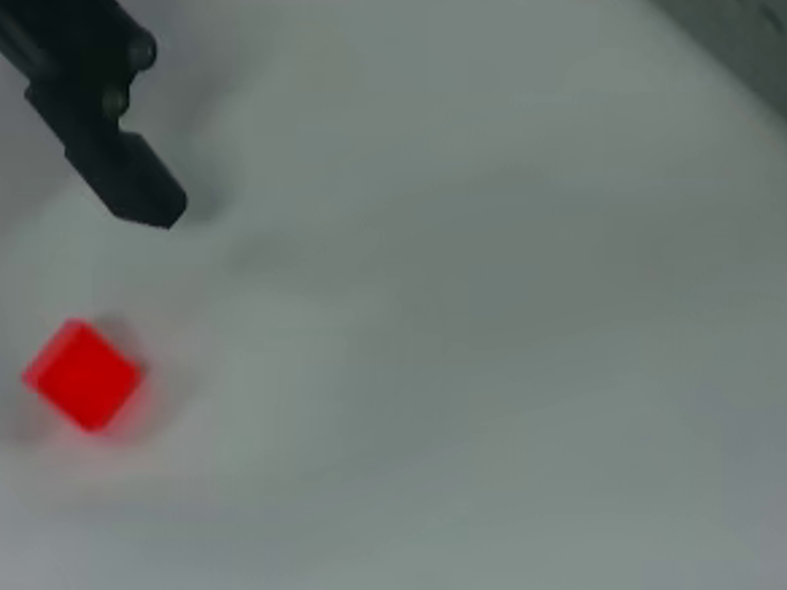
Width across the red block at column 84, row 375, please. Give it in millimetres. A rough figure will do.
19 mm
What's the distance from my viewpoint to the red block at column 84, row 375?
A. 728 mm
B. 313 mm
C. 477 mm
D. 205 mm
B. 313 mm
